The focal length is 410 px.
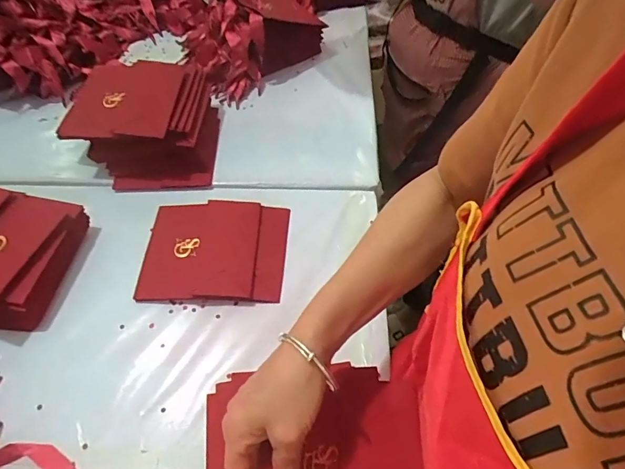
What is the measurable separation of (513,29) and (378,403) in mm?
584

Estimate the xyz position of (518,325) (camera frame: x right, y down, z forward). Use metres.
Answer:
(0.082, 0.036, 0.165)

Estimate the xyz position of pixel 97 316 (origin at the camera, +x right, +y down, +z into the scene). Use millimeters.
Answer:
(-254, 97, 488)

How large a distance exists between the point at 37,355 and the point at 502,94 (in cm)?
51.6

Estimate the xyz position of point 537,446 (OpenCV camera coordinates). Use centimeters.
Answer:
(8.2, 7.8, 15.2)

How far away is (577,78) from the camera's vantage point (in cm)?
18.9

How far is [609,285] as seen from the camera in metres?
0.14

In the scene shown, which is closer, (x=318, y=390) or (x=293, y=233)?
(x=318, y=390)

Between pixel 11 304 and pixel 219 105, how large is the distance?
0.41 m

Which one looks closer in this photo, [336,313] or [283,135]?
[336,313]

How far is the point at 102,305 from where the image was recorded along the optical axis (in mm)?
498

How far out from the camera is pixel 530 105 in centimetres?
20.7

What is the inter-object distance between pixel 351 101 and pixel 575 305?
59.3 centimetres

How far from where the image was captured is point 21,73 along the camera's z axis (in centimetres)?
64.1

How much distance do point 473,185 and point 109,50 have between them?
728 mm

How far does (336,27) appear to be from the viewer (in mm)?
798

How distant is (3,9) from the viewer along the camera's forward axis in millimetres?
766

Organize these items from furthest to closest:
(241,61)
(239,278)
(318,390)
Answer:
(241,61)
(239,278)
(318,390)

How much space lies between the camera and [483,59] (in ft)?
2.19

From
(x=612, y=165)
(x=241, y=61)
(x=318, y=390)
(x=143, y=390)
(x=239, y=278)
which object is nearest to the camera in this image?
(x=612, y=165)

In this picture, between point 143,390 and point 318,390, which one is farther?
point 143,390

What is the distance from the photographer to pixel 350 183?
596 mm

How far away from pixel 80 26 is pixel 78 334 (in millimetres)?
574
